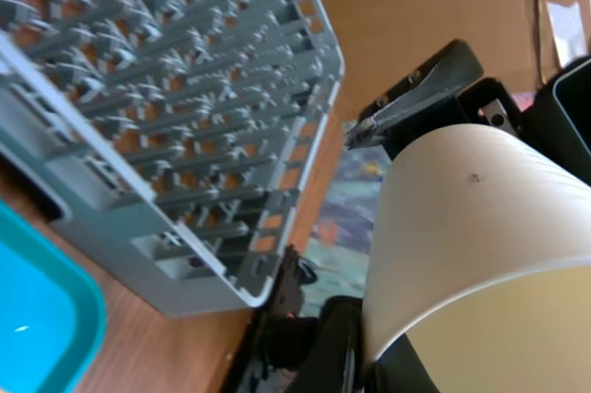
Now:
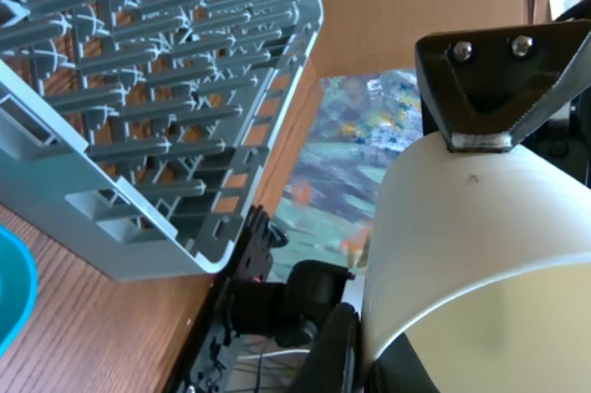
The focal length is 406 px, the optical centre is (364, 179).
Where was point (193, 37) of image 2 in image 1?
[231, 95]
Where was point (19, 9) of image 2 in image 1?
[95, 84]
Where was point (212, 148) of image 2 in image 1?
[251, 193]
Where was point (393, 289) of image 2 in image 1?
moved
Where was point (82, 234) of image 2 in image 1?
[142, 274]
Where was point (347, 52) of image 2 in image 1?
[367, 98]
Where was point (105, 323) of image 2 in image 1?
[157, 357]
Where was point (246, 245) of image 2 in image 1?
[280, 282]
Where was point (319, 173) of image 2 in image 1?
[344, 212]
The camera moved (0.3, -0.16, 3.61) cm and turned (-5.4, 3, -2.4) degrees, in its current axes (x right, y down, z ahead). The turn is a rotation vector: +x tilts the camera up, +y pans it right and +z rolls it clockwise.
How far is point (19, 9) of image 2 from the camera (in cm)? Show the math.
Same point in image 1: (95, 84)
Lens distortion: small
With the camera's turn undone = (95, 84) rotated by (5.4, -3, 2.4) degrees = (60, 26)
Disparity in x = 60 - 19 = 41 px
Pixels from centre = 60 - 364 = -304 px
Depth = (focal length * move right - pixels from centre * move ahead) / disparity = (406 * 0.3 - (-304) * 3.61) / 41 = (121.8 - (-1097.44)) / 41 = 1219.24 / 41 = 29.7 cm
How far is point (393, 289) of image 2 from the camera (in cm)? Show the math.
Same point in image 1: it moved, so can't triangulate
Estimated depth: about 8.2 cm
